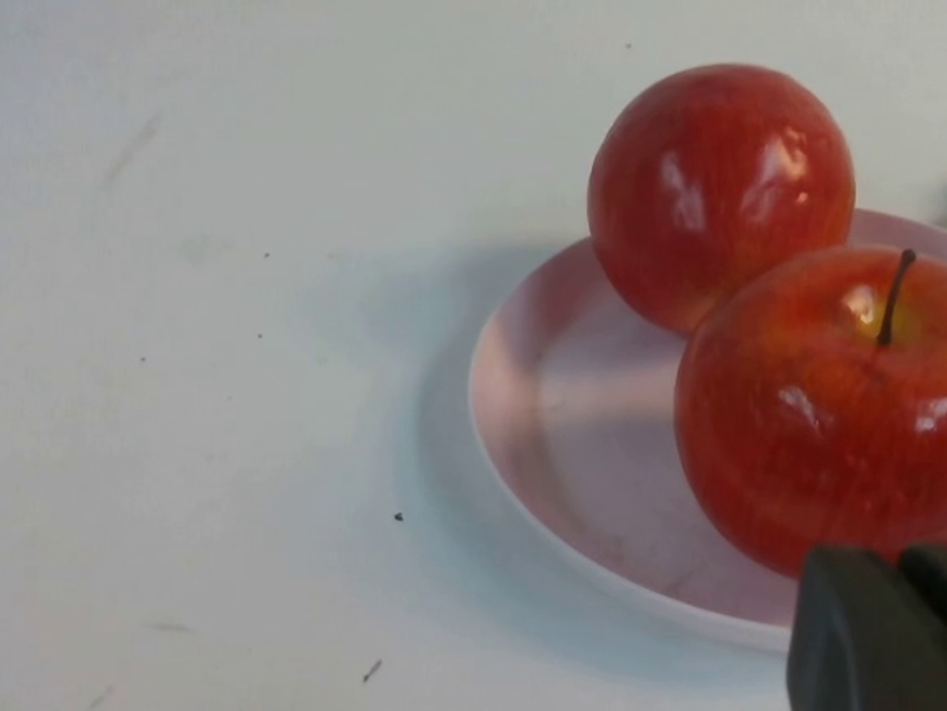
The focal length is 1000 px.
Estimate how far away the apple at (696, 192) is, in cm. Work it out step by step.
Physical size ~ 7.5 cm
Edges: (595, 252), (830, 114)
Size in pixels = sqrt((830 - 595)**2 + (252 - 114)**2) = 273 px
Distance = focal length * physical size / size in pixels = 1000 * 7.5 / 273 = 27.5 cm
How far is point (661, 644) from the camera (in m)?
0.253
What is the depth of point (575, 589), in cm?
26.7
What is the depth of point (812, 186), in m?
0.272
